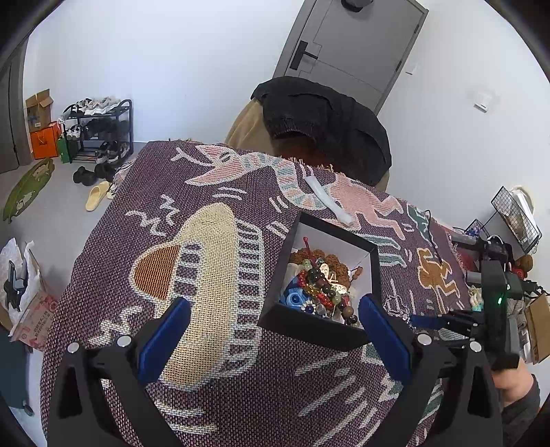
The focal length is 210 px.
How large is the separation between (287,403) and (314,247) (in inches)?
6.93

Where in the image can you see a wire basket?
(516, 217)

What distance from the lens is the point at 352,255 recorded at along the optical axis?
0.25 m

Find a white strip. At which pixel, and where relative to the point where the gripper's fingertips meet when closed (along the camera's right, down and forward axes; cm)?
(328, 199), offset (9.4, -9.7, 22.7)

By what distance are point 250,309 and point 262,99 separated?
0.48 meters

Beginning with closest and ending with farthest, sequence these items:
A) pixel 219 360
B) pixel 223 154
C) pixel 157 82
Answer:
pixel 219 360 < pixel 223 154 < pixel 157 82

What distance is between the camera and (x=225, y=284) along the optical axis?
0.687 feet

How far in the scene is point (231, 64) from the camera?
3.489 feet

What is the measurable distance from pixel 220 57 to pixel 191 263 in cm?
149.4

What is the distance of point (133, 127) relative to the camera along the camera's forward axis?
127.2 cm

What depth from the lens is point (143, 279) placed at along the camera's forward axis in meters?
0.18

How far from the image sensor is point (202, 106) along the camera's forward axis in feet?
4.21

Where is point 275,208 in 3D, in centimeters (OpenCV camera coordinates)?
(0.0, -3.9, 30.9)

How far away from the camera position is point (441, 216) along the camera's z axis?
860mm

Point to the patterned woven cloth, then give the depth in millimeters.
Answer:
(213, 261), 221 millimeters

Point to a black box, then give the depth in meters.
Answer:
(311, 327), 0.165 meters

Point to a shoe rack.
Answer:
(100,131)

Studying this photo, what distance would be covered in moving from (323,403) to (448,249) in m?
0.54

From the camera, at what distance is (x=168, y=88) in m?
1.11

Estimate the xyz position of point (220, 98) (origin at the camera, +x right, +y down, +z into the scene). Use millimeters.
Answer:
(-396, -990, 1260)

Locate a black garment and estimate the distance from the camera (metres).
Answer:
[327,120], 0.513 metres

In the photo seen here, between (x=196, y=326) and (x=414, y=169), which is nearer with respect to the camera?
(x=196, y=326)

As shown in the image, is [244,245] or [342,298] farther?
[244,245]
